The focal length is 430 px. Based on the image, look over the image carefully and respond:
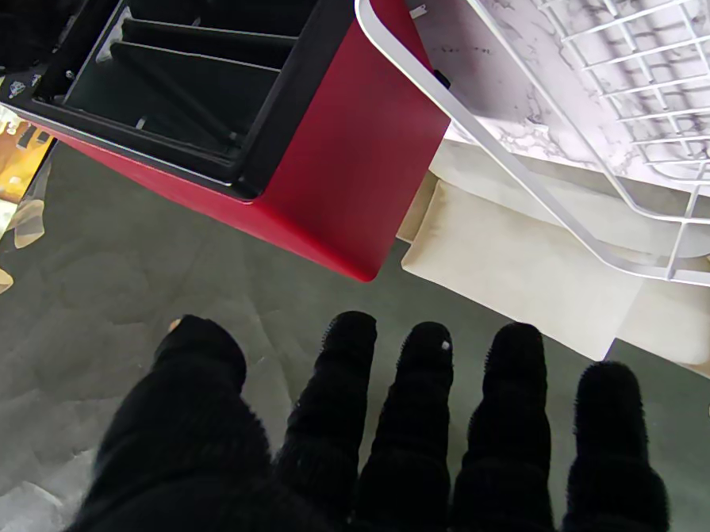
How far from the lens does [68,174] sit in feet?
3.04

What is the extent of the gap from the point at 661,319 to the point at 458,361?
257mm

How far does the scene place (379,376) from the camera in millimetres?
638

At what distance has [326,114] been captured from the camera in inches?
10.81

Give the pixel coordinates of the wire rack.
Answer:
(682, 106)

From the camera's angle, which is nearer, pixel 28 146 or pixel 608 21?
pixel 608 21

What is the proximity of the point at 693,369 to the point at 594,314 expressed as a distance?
121 millimetres

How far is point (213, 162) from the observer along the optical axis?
25.8cm

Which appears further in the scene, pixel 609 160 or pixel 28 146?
pixel 28 146

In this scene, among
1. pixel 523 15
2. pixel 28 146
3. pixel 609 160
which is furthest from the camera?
pixel 28 146

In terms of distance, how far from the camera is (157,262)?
815mm

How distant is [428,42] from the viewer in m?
0.36

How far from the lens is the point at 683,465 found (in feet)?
1.48

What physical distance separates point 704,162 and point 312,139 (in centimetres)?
30.4

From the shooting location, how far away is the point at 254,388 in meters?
0.70

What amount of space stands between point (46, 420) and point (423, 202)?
76.4cm

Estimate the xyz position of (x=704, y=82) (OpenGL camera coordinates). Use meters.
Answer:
(0.221, 0.117, -0.262)

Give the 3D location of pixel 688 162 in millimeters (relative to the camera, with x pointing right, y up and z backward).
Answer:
(268, 83, -330)
